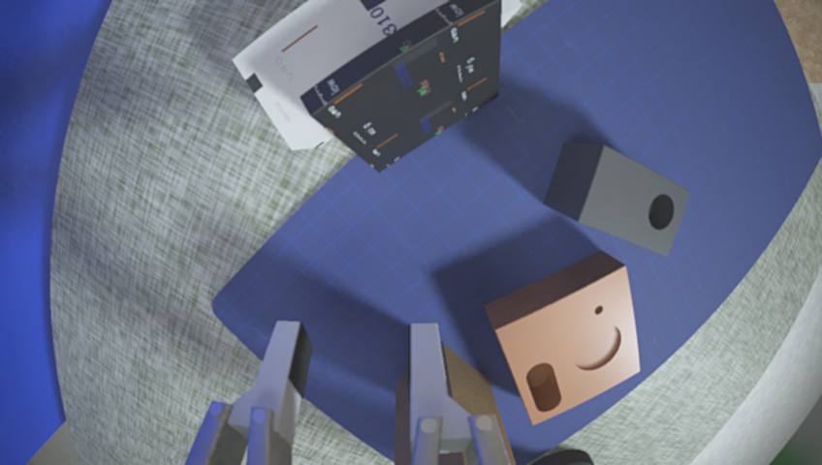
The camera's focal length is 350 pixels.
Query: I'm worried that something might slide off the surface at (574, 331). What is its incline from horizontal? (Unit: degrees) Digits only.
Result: 0
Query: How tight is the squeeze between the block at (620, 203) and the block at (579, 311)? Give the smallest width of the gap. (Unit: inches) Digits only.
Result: 0.6
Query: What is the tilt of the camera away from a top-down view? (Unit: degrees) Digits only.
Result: 15
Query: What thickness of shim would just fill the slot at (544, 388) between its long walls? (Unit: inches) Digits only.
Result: 0.8
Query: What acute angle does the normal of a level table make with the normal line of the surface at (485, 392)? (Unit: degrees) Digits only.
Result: 90
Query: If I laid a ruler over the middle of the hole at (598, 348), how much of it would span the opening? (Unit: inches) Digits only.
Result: 1.6
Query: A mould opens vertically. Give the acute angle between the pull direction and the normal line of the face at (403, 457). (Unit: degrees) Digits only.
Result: 90
